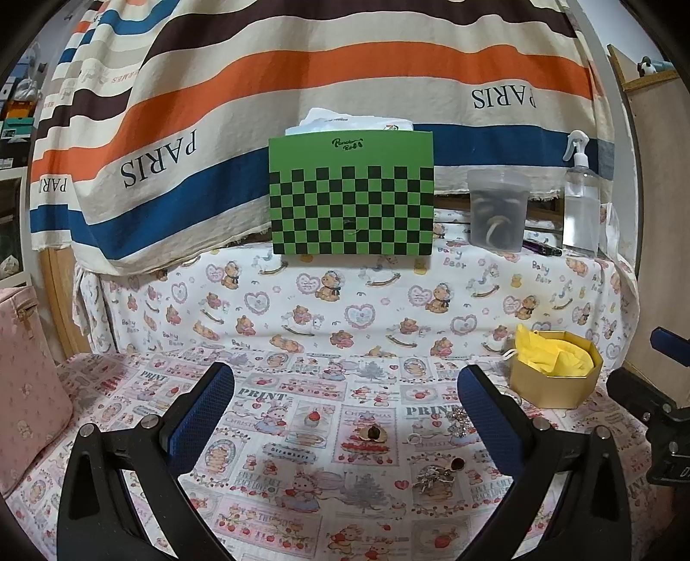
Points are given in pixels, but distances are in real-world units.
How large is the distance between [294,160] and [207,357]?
283 mm

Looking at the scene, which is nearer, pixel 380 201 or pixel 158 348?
pixel 380 201

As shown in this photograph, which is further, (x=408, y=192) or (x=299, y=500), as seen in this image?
(x=408, y=192)

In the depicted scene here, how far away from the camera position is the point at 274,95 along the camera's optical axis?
278mm

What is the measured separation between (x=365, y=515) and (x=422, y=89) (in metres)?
0.48

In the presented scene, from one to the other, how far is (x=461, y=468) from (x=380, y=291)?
210mm

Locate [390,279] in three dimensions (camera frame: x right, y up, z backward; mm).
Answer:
(54, 10, -304)

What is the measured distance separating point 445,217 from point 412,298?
16.0cm

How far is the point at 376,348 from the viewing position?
0.34 m

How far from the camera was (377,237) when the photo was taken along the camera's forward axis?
27.1cm

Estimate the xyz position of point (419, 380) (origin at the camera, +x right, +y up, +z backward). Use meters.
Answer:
(0.087, -0.106, -0.283)

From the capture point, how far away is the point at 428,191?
24.8cm

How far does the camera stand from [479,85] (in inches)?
11.31

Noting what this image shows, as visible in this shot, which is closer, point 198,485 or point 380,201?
point 198,485

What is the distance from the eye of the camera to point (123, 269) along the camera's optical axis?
31.3 centimetres

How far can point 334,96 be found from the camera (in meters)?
0.32

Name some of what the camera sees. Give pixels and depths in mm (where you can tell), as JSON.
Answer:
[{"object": "sparkly brooch", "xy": [458, 417], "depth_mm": 218}, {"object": "clear tub", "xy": [498, 212]}, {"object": "pink bag", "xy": [26, 389]}, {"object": "green checkered box", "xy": [352, 194], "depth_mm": 258}, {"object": "dark earring", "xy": [373, 433], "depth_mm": 208}, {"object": "spray bottle", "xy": [582, 203]}]

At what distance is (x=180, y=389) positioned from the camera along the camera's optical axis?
257 millimetres
